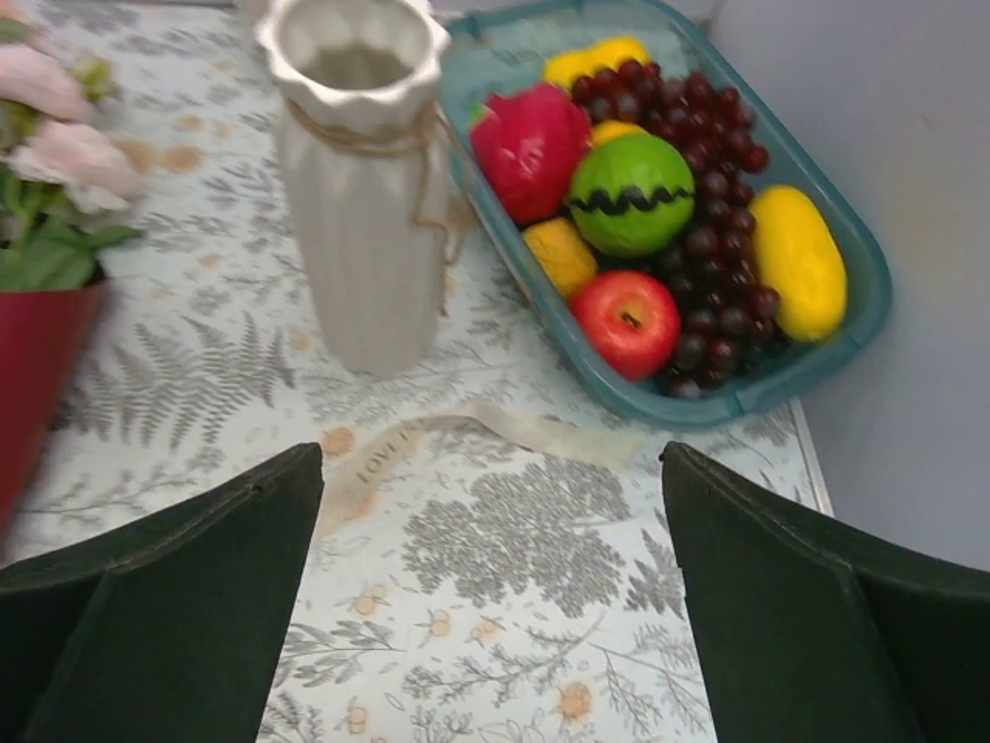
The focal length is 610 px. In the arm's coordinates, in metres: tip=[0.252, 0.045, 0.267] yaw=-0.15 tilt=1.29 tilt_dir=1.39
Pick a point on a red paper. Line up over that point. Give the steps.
Red paper: at (42, 324)
Spot straight below the gripper: (443, 573)
Error right in the image ≈ -0.237 m
Error up in the image ≈ 0.123 m
Image right, in the arm's axes = (cos(yaw), sin(yaw)) = (cos(-0.15), sin(-0.15)) = (0.989, -0.149)
Image up, in the arm's axes = (-sin(yaw), cos(yaw)) = (0.149, 0.989)
Move = error right × image right + error up × image up = -0.237 × (0.989, -0.149) + 0.123 × (0.149, 0.989) = (-0.216, 0.157) m
Goal = tip + move = (0.252, 0.045) + (-0.216, 0.157) = (0.036, 0.202) m
Distance to move = √((-0.216)² + 0.157²) = 0.267 m
Lined up before the move (within 0.02 m)? 0.267 ≥ 0.02, so no
